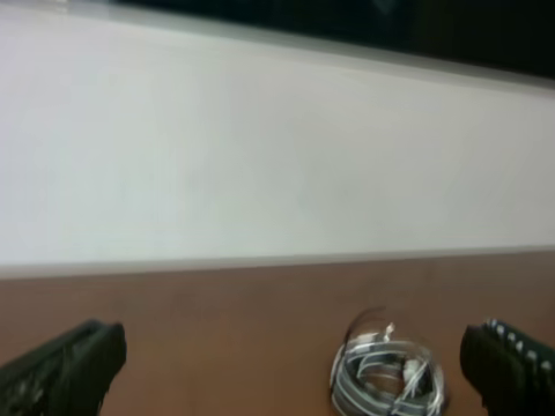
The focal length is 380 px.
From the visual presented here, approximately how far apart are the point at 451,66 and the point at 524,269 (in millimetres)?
448

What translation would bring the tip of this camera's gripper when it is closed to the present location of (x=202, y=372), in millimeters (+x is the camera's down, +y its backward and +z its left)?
(140, -304, 82)

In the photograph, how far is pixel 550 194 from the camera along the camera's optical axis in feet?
2.792

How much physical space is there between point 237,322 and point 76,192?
304mm

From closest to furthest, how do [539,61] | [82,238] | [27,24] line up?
[27,24]
[82,238]
[539,61]

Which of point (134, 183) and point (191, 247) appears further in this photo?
point (191, 247)

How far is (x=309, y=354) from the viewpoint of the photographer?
44.5 cm

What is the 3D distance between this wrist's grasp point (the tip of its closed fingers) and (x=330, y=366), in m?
0.367

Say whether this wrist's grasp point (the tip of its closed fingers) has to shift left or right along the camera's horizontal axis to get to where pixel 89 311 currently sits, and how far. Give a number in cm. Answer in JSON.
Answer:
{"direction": "left", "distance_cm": 24.1}

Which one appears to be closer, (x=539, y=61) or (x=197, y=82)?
(x=197, y=82)

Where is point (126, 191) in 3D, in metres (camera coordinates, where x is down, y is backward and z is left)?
(-0.025, -0.579, 0.228)

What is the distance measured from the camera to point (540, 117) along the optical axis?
2.559 feet

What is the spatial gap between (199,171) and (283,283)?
224 millimetres

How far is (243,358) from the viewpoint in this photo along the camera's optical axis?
427mm

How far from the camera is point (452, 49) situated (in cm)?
71.7

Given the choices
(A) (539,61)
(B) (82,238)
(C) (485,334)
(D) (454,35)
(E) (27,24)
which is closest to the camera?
(C) (485,334)

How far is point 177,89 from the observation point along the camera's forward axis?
55.8 cm

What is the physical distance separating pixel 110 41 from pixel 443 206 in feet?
2.167

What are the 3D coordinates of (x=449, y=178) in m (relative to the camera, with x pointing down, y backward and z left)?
(-0.060, -0.750, -0.351)

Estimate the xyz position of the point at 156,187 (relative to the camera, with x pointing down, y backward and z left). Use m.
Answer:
(-0.031, -0.590, 0.186)

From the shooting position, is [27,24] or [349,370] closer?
[349,370]

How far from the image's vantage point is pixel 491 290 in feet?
2.144

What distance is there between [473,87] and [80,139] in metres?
0.694

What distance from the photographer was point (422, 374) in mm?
386

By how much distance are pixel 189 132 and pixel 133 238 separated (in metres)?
0.189

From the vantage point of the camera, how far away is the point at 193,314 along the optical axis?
500 mm

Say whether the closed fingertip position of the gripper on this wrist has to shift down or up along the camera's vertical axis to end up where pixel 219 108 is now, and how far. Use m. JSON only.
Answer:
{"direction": "up", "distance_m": 0.188}
